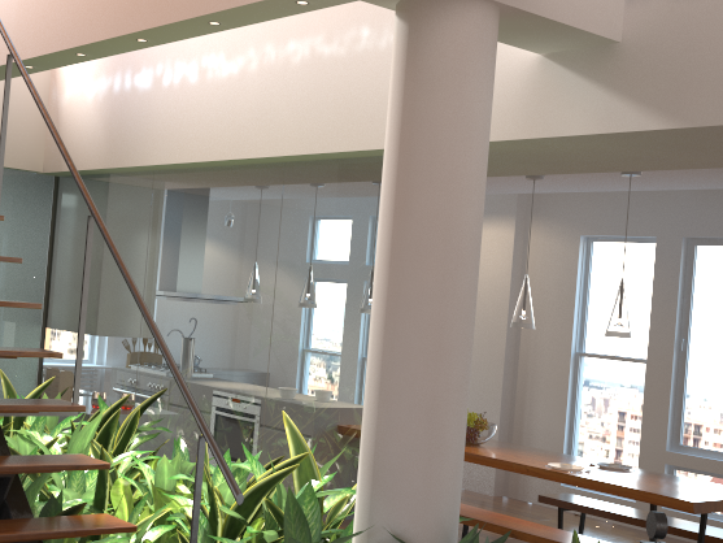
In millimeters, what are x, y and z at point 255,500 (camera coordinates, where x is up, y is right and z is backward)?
(-855, -398, -4276)

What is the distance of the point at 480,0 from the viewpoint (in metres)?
3.56

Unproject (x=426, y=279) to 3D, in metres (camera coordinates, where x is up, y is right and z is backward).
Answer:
(-0.03, 0.19, -3.51)

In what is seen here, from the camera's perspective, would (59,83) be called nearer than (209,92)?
No

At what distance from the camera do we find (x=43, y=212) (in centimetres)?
728

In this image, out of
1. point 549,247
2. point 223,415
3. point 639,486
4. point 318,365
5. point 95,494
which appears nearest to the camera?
point 95,494

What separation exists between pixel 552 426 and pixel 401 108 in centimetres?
687

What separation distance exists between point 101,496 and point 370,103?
1976mm

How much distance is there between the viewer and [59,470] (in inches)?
144

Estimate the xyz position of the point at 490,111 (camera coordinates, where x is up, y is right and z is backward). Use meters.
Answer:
(0.50, 0.40, -3.62)

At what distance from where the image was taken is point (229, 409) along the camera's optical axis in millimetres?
5752

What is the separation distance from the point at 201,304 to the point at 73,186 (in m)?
1.68

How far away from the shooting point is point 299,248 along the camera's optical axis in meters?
5.44

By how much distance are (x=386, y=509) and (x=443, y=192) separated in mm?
976

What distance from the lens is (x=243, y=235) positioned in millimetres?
5779

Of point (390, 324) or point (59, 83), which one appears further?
point (59, 83)

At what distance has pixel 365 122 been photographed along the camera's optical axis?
4936 mm

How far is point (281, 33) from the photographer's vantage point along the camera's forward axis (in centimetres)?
543

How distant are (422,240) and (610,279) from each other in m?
6.61

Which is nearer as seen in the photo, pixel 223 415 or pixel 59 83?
pixel 223 415

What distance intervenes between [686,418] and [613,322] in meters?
2.64

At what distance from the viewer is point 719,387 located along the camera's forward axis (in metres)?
8.99

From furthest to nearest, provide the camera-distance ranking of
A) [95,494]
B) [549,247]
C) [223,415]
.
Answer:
[549,247], [223,415], [95,494]
